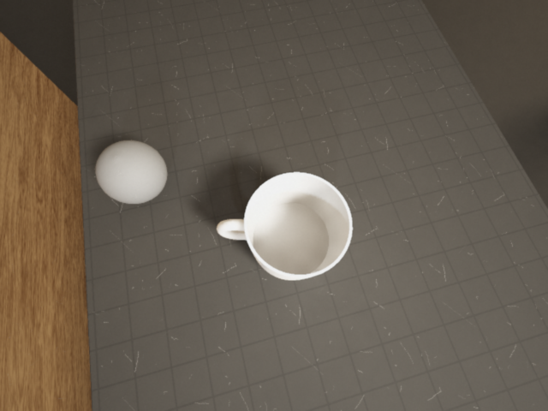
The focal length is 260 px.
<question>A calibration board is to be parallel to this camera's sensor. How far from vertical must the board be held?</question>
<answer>72°</answer>
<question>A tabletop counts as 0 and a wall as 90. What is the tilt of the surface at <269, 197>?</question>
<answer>89°</answer>
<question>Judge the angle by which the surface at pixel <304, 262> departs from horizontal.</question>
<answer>0°</answer>
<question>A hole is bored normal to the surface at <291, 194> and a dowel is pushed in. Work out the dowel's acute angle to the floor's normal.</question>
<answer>89°</answer>
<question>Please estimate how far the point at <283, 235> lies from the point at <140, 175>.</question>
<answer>0.16 metres</answer>
